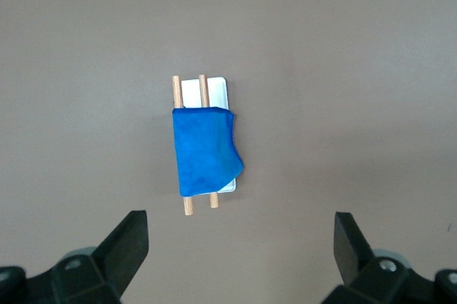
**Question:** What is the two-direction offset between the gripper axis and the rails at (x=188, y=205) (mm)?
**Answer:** Left: 116 millimeters, then down: 135 millimeters.

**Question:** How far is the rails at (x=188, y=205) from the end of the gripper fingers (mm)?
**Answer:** About 415 millimeters.

